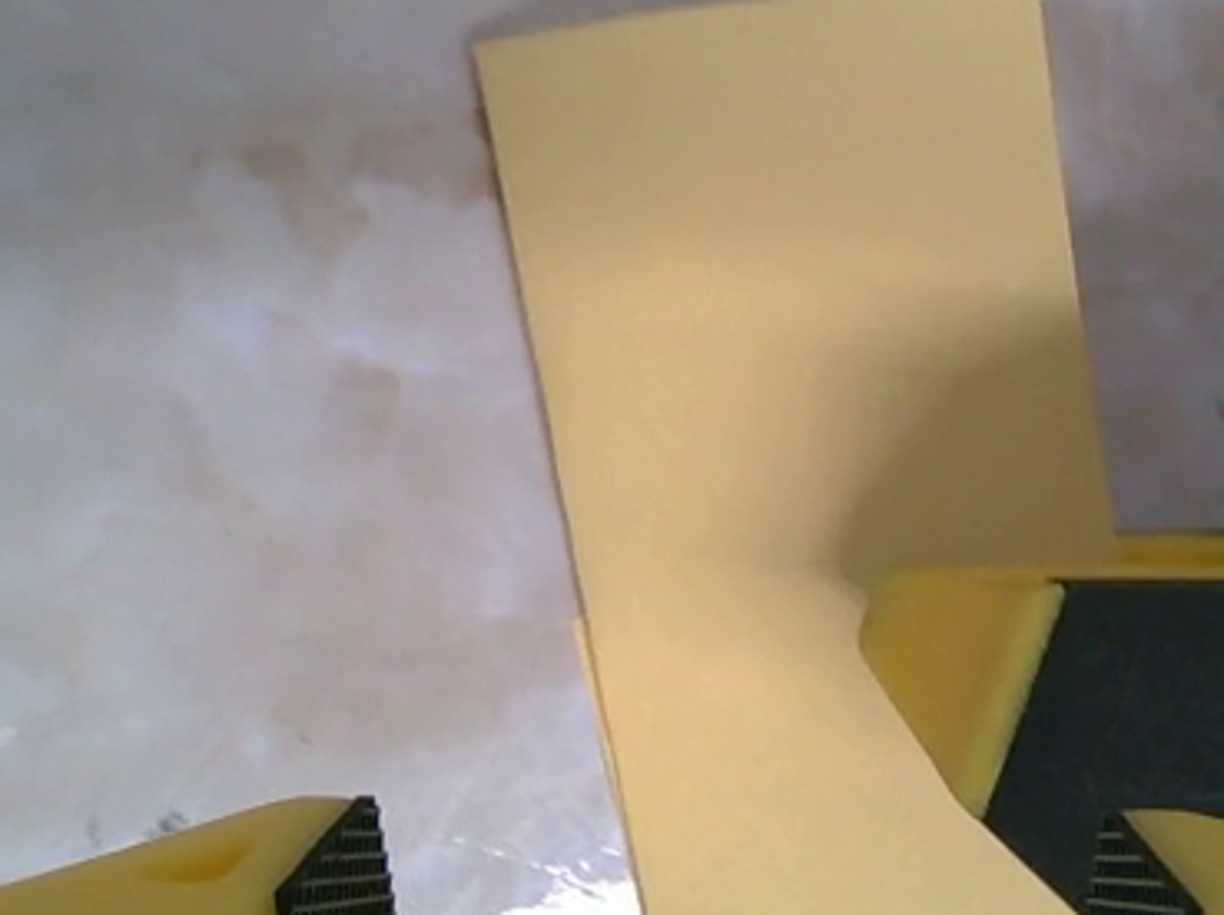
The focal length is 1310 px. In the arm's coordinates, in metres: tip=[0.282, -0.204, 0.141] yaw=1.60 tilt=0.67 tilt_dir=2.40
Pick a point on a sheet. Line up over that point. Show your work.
Sheet: at (791, 349)
Spot straight below the gripper: (347, 610)
Error right in the image ≈ 0.069 m
Error up in the image ≈ 0.043 m
Image right, in the arm's axes = (cos(yaw), sin(yaw)) = (cos(1.60), sin(1.60)) = (-0.029, 1.000)
Image up, in the arm's axes = (-sin(yaw), cos(yaw)) = (-1.000, -0.029)
Move = error right × image right + error up × image up = 0.069 × (-0.029, 1.000) + 0.043 × (-1.000, -0.029) = (-0.045, 0.068) m
New position = tip + move = (0.282, -0.204) + (-0.045, 0.068) = (0.237, -0.136) m
Length of the move = √((-0.045)² + 0.068²) = 0.082 m
Lined up to begin with (within 0.02 m)? 0.082 ≥ 0.02, so no
